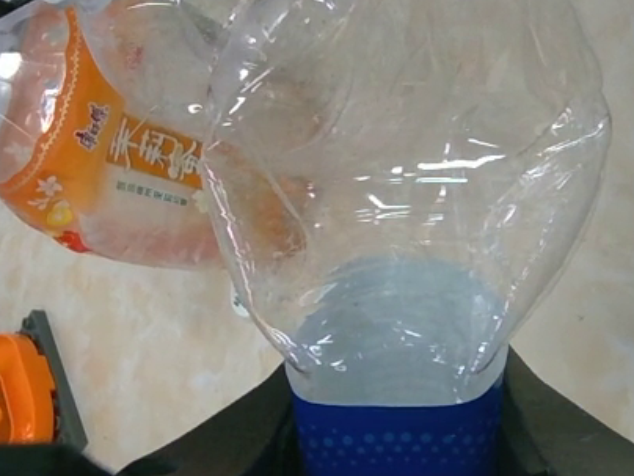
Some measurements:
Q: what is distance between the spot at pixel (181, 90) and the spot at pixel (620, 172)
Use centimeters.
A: 16.9 cm
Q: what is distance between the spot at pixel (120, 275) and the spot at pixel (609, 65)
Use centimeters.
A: 35.7 cm
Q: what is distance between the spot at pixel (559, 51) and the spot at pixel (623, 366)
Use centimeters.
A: 18.4 cm
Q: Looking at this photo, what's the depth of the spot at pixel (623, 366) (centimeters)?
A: 24.0 cm
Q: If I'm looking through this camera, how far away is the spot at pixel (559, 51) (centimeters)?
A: 9.3 cm
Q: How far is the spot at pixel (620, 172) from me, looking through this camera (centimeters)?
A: 25.5 cm
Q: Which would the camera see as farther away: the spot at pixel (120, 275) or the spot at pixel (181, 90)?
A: the spot at pixel (120, 275)
